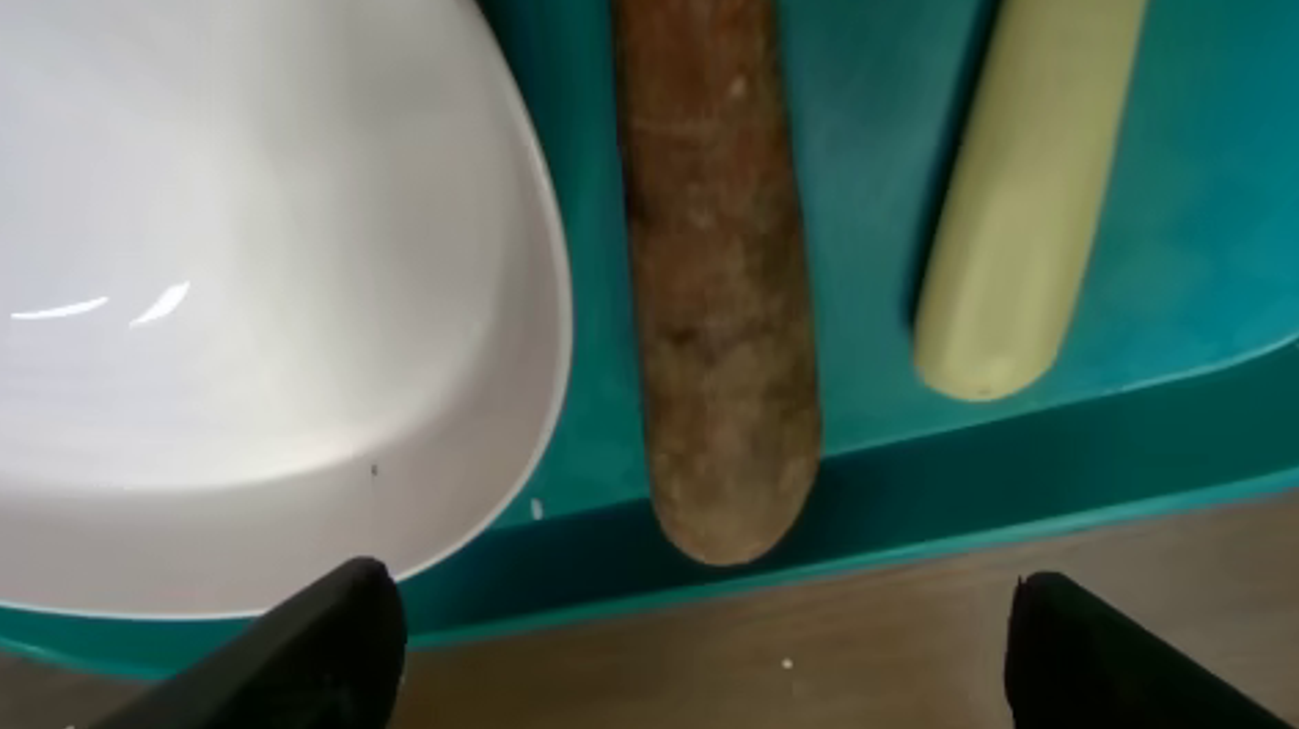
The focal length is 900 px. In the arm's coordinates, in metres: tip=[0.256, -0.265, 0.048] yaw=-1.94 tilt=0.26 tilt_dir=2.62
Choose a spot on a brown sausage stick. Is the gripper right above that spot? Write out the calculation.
Brown sausage stick: at (719, 270)
Going straight down, the gripper lands at: (708, 414)
Gap right in the image ≈ 0.001 m
Gap up in the image ≈ 0.022 m
Image right, in the arm's axes = (cos(yaw), sin(yaw)) = (cos(-1.94), sin(-1.94)) = (-0.361, -0.933)
Image up, in the arm's axes = (-sin(yaw), cos(yaw)) = (0.933, -0.361)
Move = gap right × image right + gap up × image up = 0.001 × (-0.361, -0.933) + 0.022 × (0.933, -0.361) = (0.020, -0.009) m
New position = tip + move = (0.256, -0.265) + (0.020, -0.009) = (0.276, -0.274) m
Distance to move = √(0.020² + (-0.009)²) = 0.022 m
Lined up (within 0.02 m)? 0.022 ≥ 0.02, so no
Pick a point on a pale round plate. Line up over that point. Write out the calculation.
Pale round plate: at (199, 276)
Going straight down, the gripper lands at: (708, 414)
Gap right in the image ≈ -0.078 m
Gap up in the image ≈ 0.001 m
Image right, in the arm's axes = (cos(yaw), sin(yaw)) = (cos(-1.94), sin(-1.94)) = (-0.361, -0.933)
Image up, in the arm's axes = (-sin(yaw), cos(yaw)) = (0.933, -0.361)
Move = gap right × image right + gap up × image up = -0.078 × (-0.361, -0.933) + 0.001 × (0.933, -0.361) = (0.029, 0.072) m
New position = tip + move = (0.256, -0.265) + (0.029, 0.072) = (0.285, -0.193) m
Distance to move = √(0.029² + 0.072²) = 0.078 m
Already lined up (within 0.02 m)? 0.078 ≥ 0.02, so no
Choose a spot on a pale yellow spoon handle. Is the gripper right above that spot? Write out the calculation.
Pale yellow spoon handle: at (1049, 97)
Going straight down, the gripper lands at: (708, 414)
Gap right in the image ≈ 0.039 m
Gap up in the image ≈ 0.037 m
Image right, in the arm's axes = (cos(yaw), sin(yaw)) = (cos(-1.94), sin(-1.94)) = (-0.361, -0.933)
Image up, in the arm's axes = (-sin(yaw), cos(yaw)) = (0.933, -0.361)
Move = gap right × image right + gap up × image up = 0.039 × (-0.361, -0.933) + 0.037 × (0.933, -0.361) = (0.020, -0.050) m
New position = tip + move = (0.256, -0.265) + (0.020, -0.050) = (0.276, -0.315) m
Distance to move = √(0.020² + (-0.050)²) = 0.054 m
Lined up (within 0.02 m)? 0.054 ≥ 0.02, so no
